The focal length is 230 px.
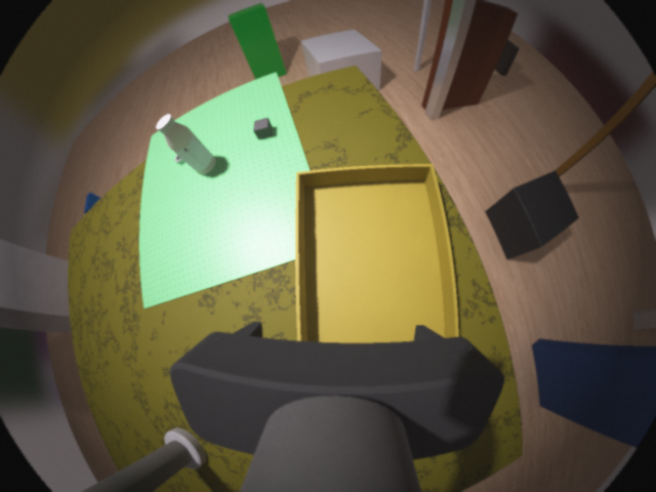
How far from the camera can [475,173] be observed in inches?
47.13

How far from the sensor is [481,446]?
0.213 meters

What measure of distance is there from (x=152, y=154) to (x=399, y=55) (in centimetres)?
221.4

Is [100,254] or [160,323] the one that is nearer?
[160,323]

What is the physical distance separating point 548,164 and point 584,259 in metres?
0.802

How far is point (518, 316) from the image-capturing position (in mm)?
962

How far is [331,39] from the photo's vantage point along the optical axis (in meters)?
1.170

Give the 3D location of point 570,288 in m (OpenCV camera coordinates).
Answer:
(1.666, 0.292, 0.923)

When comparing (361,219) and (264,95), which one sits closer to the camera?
(361,219)

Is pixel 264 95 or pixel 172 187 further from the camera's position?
pixel 264 95

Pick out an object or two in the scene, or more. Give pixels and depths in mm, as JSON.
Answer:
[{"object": "bottle", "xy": [187, 145], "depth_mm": 305}, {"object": "cube", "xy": [262, 128], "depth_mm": 361}, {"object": "tray", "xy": [372, 255], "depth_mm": 309}]

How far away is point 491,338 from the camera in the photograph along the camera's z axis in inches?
10.30

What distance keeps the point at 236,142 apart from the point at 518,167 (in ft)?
5.759

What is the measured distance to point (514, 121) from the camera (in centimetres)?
126.9

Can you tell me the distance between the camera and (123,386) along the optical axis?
0.984 ft

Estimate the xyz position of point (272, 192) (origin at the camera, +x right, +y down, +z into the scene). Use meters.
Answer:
(-0.090, -0.087, 0.355)

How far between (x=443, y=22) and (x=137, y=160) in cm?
270.7

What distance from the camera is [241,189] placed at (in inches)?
14.36
